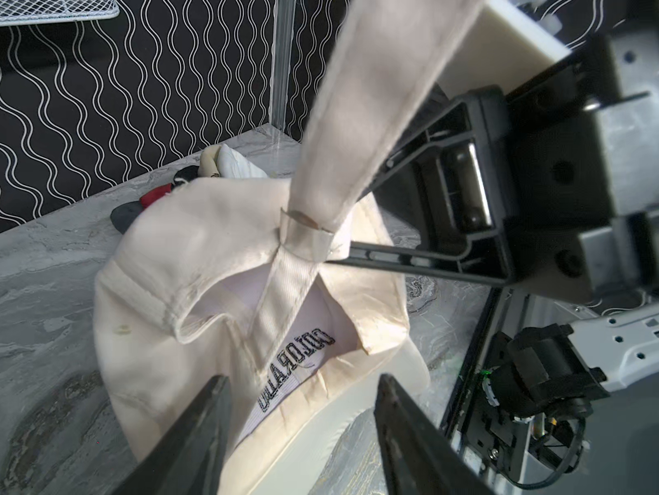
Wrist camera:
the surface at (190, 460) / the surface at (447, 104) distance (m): 0.130
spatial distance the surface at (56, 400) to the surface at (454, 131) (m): 0.478
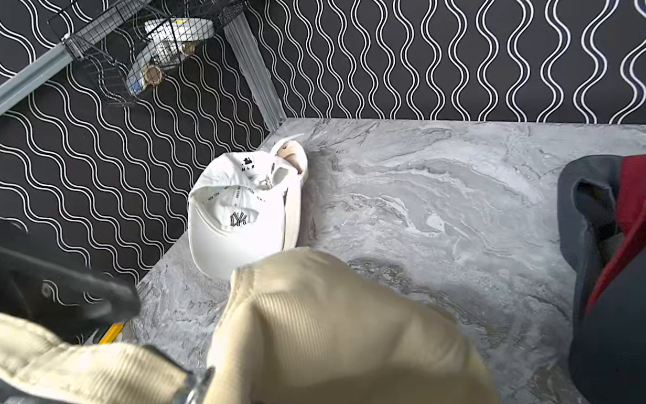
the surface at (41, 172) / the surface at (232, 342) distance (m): 0.682
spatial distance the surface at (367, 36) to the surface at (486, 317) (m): 0.517
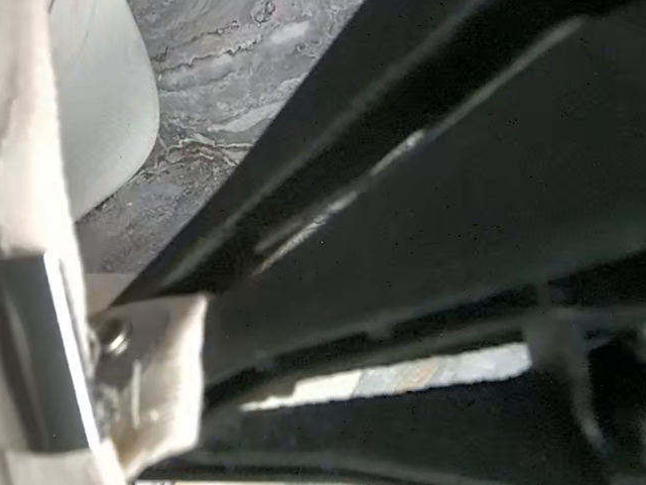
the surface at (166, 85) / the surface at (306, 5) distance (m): 0.125
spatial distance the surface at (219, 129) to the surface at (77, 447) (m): 0.402
